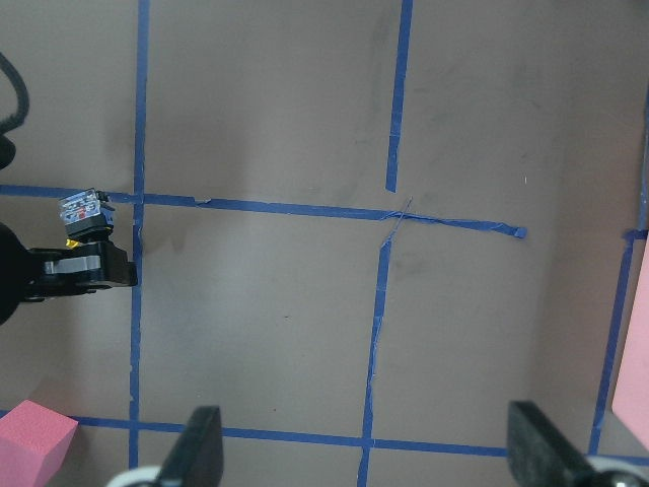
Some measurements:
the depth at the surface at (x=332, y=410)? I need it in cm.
47.9
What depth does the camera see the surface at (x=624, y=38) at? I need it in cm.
43.0
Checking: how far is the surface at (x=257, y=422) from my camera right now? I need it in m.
0.482
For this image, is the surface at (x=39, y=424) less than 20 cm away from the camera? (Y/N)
N
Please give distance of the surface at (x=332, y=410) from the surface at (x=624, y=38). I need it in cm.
45.0
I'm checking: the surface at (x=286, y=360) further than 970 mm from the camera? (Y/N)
N
